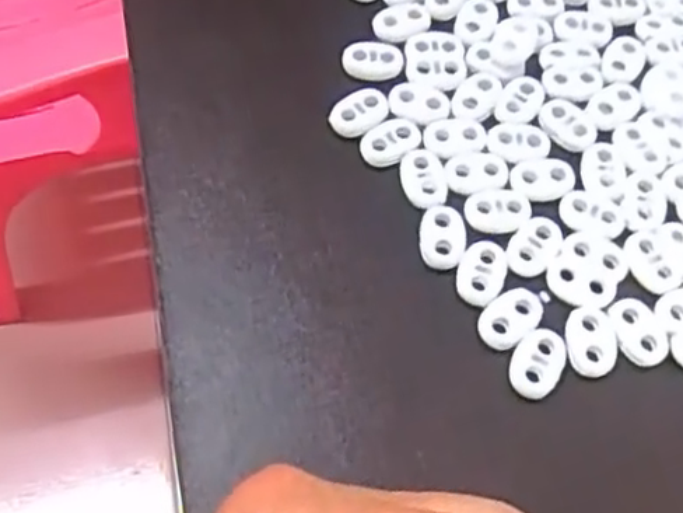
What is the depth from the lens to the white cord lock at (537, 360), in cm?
26.8
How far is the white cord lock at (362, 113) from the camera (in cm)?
30.8
